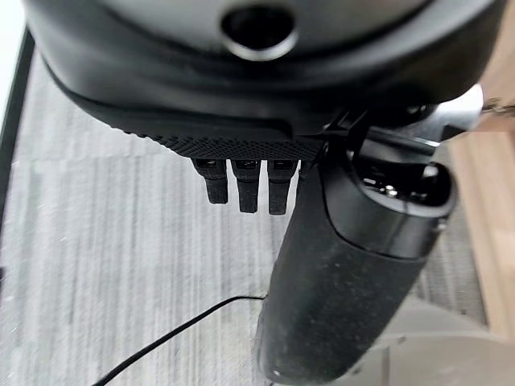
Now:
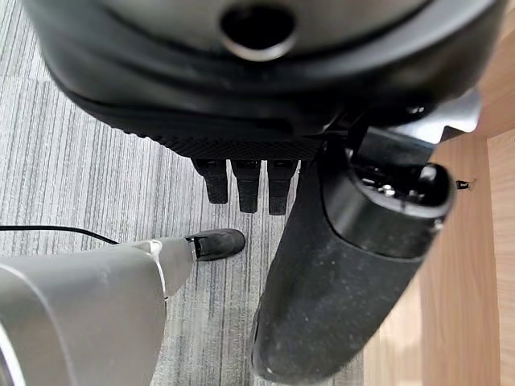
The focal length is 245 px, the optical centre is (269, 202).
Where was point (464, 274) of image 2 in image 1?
out of view
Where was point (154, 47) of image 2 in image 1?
on the gripper
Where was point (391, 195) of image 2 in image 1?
on the gripper
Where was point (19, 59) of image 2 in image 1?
hidden
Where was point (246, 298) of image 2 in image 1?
hidden
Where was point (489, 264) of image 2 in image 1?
out of view
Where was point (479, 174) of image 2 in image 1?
out of view
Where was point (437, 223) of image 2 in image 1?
on the gripper
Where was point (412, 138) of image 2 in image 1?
moved
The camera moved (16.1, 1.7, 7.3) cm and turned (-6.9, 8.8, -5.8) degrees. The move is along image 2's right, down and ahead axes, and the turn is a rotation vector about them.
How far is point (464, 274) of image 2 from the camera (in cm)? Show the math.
In image 1: out of view, so can't triangulate
Depth: about 53.5 cm
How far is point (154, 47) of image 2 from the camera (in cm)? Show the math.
In image 1: it moves with the camera, so can't triangulate
Depth: about 4.8 cm
